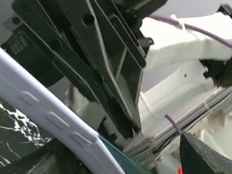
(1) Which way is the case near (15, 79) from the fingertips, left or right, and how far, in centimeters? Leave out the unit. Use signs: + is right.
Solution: -3.2
